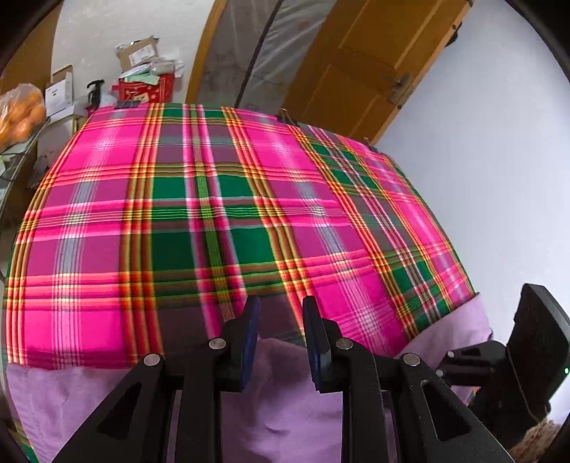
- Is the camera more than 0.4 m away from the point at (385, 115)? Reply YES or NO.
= YES.
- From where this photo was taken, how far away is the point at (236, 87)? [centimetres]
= 136.4
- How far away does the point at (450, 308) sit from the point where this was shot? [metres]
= 0.283
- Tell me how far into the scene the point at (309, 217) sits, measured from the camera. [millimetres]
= 258
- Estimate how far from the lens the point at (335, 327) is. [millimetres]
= 94
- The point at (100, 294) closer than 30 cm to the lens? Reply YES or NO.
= YES.
